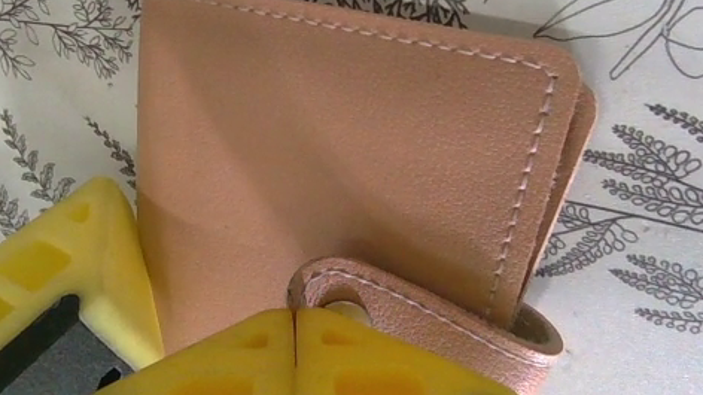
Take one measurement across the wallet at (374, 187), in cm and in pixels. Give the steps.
Physical span ~ 7.7 cm
Opposite edges: (139, 158), (557, 210)
Span in pixels = sqrt((557 - 139)**2 + (210 - 158)**2) = 421 px
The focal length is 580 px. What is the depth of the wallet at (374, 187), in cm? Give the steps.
Distance = focal length * physical span / span in pixels = 580 * 7.7 / 421 = 10.6 cm
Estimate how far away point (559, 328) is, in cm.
10.3
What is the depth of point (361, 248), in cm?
10.1
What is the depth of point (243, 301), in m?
0.115
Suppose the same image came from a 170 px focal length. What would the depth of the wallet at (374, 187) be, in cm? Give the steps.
Distance = focal length * physical span / span in pixels = 170 * 7.7 / 421 = 3.1 cm
